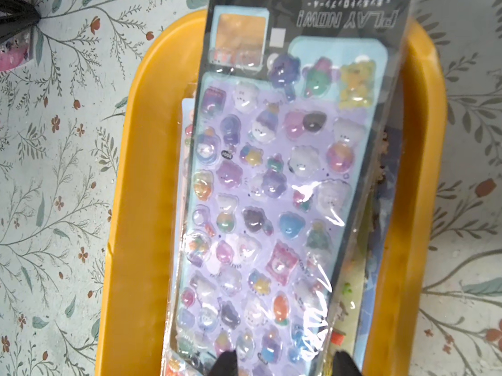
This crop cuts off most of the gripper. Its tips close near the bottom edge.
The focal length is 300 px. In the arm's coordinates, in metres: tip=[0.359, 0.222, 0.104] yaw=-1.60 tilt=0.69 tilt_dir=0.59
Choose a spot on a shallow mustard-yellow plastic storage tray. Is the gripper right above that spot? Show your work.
Shallow mustard-yellow plastic storage tray: at (130, 213)
Spot straight below the gripper: (325, 332)
Offset right in the image ≈ -0.117 m
Offset up in the image ≈ 0.048 m
Image right, in the arm's axes = (cos(yaw), sin(yaw)) = (cos(-1.60), sin(-1.60)) = (-0.029, -1.000)
Image up, in the arm's axes = (-sin(yaw), cos(yaw)) = (1.000, -0.029)
Move = offset right × image right + offset up × image up = -0.117 × (-0.029, -1.000) + 0.048 × (1.000, -0.029) = (0.051, 0.116) m
New position = tip + move = (0.359, 0.222) + (0.051, 0.116) = (0.410, 0.338) m
Length of the move = √(0.051² + 0.116²) = 0.127 m
Lined up (within 0.02 m)? 0.127 ≥ 0.02, so no
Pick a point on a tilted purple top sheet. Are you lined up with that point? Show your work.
Tilted purple top sheet: at (261, 194)
Spot straight below the gripper: (325, 332)
Offset right in the image ≈ -0.030 m
Offset up in the image ≈ 0.055 m
Image right, in the arm's axes = (cos(yaw), sin(yaw)) = (cos(-1.60), sin(-1.60)) = (-0.029, -1.000)
Image up, in the arm's axes = (-sin(yaw), cos(yaw)) = (1.000, -0.029)
Move = offset right × image right + offset up × image up = -0.030 × (-0.029, -1.000) + 0.055 × (1.000, -0.029) = (0.056, 0.028) m
New position = tip + move = (0.359, 0.222) + (0.056, 0.028) = (0.415, 0.250) m
Length of the move = √(0.056² + 0.028²) = 0.063 m
Lined up (within 0.02 m)? 0.063 ≥ 0.02, so no
